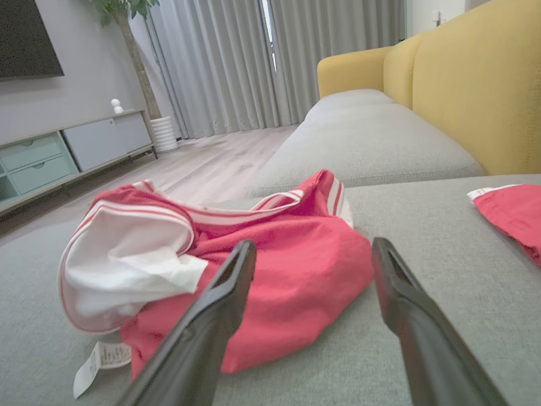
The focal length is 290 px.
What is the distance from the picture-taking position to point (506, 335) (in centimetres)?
17.0

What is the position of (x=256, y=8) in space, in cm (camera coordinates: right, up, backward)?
(-14.3, 217.0, -339.6)

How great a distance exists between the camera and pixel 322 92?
9.112 feet

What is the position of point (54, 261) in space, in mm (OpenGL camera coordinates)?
(-300, -83, -433)

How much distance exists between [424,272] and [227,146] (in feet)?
9.837

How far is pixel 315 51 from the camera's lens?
134.29 inches

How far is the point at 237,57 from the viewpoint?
364.6 centimetres

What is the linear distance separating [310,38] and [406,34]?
104.9 cm

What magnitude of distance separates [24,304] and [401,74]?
1.854 metres

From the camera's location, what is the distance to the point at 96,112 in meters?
2.976

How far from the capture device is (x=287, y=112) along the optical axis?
12.298 ft

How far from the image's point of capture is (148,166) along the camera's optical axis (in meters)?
2.962

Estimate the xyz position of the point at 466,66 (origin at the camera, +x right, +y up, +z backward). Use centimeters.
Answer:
(52.4, 37.0, -73.0)

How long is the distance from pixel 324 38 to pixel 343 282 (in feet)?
12.171

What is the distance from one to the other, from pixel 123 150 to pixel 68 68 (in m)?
0.825

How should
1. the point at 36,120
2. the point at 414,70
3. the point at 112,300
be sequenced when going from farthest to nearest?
1. the point at 36,120
2. the point at 414,70
3. the point at 112,300

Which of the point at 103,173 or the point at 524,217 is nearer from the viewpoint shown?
the point at 524,217

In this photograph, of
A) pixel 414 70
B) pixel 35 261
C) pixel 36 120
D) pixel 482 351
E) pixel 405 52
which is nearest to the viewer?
pixel 482 351

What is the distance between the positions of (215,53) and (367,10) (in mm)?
1813

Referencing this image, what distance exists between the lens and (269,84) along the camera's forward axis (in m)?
3.681

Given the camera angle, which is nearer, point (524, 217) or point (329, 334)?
point (329, 334)

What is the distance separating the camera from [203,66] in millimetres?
3783

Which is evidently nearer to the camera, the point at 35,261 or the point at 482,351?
the point at 482,351
